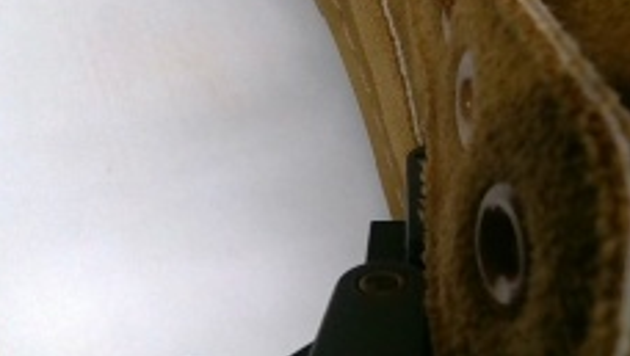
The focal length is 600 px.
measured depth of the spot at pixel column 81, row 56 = 18.9 cm.
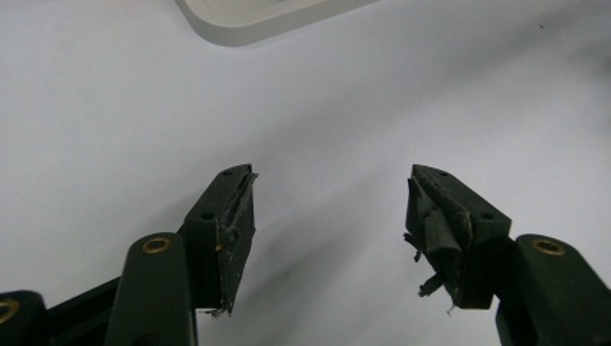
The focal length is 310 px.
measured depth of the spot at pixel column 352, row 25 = 18.2 cm.
